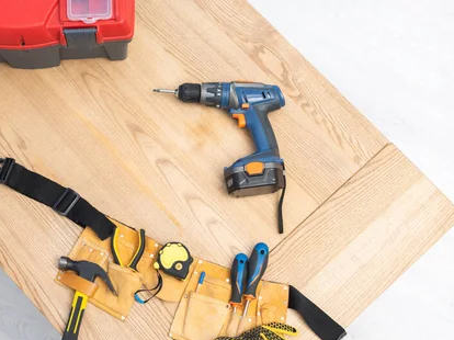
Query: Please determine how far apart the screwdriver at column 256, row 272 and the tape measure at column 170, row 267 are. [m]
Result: 0.169 m.
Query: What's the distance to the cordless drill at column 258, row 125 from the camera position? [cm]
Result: 170.1 cm.
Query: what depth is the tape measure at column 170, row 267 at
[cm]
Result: 163.3 cm.
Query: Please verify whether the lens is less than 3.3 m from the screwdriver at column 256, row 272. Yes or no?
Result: Yes.
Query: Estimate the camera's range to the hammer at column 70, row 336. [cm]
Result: 163.5 cm.
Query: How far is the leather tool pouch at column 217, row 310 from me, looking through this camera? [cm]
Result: 165.0 cm.
